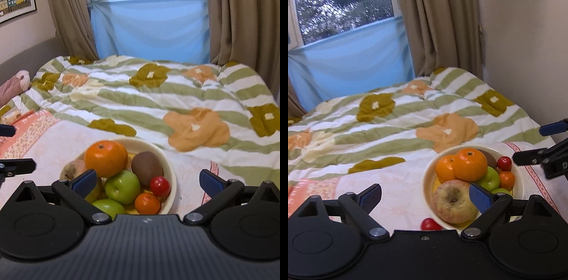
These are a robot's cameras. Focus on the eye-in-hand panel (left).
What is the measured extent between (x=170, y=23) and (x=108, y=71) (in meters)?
0.683

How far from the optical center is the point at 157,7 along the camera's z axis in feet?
3.310

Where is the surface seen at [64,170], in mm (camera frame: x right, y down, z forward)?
(-124, 50, 239)

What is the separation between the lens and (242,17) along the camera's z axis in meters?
0.623

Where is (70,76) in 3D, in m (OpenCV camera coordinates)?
(-0.533, -0.480, 1.081)

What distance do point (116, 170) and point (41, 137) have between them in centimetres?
33.0

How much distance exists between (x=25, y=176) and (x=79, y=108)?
617 mm

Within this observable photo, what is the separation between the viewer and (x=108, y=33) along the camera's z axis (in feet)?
4.414

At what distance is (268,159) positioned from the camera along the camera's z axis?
406 millimetres

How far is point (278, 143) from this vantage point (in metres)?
0.426

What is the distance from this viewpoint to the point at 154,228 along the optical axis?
0.173 ft

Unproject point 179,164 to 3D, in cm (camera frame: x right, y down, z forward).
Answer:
(7.5, 4.8, 29.8)

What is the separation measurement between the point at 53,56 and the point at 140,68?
40.98 inches

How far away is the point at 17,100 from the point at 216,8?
1.519 meters

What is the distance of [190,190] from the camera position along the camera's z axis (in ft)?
0.837

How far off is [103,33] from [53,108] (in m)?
1.002

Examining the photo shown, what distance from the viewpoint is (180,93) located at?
2.394 feet

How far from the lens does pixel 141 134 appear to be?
624 millimetres

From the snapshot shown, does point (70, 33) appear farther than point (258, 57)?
Yes

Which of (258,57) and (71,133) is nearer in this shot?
(71,133)

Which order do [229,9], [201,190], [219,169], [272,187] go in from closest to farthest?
[272,187] < [201,190] < [219,169] < [229,9]

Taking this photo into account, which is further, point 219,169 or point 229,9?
point 229,9

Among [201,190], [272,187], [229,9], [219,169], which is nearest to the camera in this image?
[272,187]
